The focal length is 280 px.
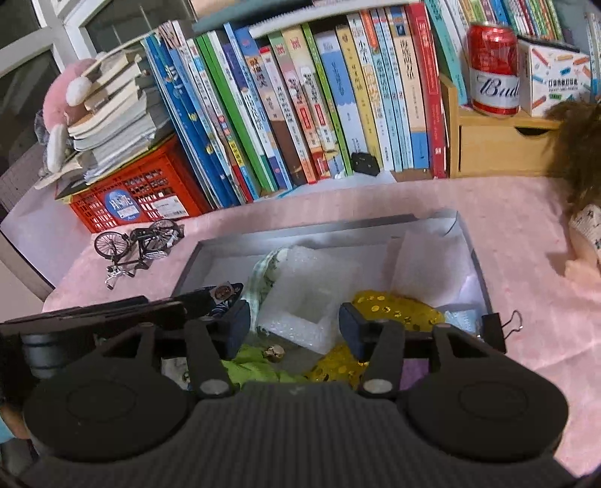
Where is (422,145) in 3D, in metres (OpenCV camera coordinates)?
(0.173, -0.129, 0.347)

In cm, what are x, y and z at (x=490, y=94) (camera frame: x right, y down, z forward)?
(22.1, -16.5, 23.2)

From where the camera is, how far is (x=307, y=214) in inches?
14.38

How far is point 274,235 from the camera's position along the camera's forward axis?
0.312 m

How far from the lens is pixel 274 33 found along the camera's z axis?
27.3cm

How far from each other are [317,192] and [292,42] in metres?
0.212

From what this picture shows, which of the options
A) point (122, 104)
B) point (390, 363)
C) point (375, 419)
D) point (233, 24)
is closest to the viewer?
point (375, 419)

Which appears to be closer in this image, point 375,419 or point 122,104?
point 375,419

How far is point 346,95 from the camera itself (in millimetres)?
330

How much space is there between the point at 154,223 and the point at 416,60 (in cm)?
46.0

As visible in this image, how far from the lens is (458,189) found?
31.0 cm

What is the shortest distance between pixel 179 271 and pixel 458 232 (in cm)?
34.0

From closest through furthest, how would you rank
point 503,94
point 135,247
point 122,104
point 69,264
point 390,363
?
point 390,363 → point 503,94 → point 122,104 → point 135,247 → point 69,264

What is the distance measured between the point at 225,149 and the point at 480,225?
34.0 centimetres

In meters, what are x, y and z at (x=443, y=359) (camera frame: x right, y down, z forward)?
(0.039, 0.032, 0.062)

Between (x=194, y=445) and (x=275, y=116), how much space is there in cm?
37.4

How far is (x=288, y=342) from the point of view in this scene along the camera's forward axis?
0.197 metres

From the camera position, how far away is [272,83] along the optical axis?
31.5 cm

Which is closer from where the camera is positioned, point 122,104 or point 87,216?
point 122,104

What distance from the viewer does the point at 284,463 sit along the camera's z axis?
1.39 inches

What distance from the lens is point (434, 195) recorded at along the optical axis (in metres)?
0.318

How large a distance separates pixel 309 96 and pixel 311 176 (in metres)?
0.124
